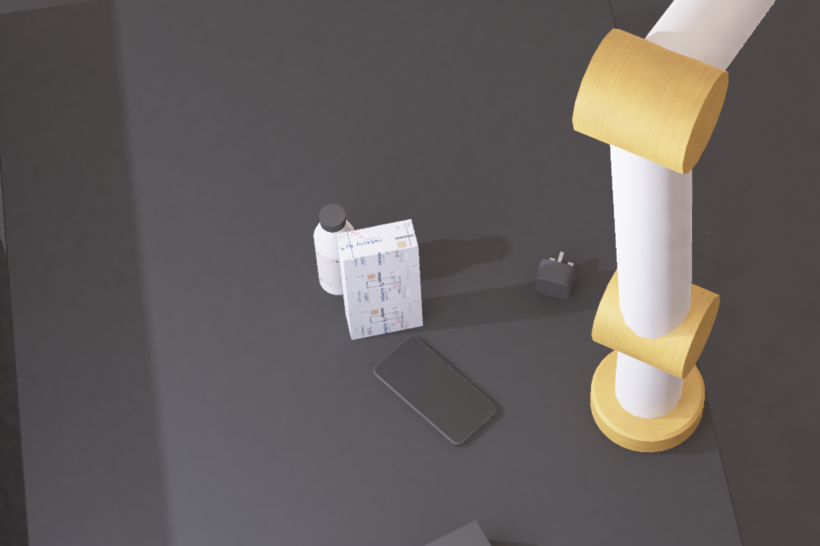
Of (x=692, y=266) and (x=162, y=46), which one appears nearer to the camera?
(x=162, y=46)

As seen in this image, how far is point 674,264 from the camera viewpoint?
235.0 centimetres

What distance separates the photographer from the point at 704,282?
3.708 metres

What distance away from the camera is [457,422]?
270.9 centimetres

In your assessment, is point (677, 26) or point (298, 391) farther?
point (298, 391)

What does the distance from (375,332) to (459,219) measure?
186 mm

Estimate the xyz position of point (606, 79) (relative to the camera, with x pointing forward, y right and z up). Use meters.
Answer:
(2.065, 0.169, 0.167)

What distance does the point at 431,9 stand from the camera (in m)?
3.024

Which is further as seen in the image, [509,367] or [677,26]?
[509,367]

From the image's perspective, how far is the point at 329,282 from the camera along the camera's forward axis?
9.158ft

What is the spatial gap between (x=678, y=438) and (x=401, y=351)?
0.334m

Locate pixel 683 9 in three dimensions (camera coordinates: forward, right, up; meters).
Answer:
(2.139, 0.244, 0.235)

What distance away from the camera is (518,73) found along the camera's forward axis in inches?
116.84

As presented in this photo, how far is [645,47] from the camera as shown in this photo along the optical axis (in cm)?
208.0

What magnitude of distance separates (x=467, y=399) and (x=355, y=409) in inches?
5.04

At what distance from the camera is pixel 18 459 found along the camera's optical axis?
332.6 centimetres

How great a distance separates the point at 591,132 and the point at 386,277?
2.029ft
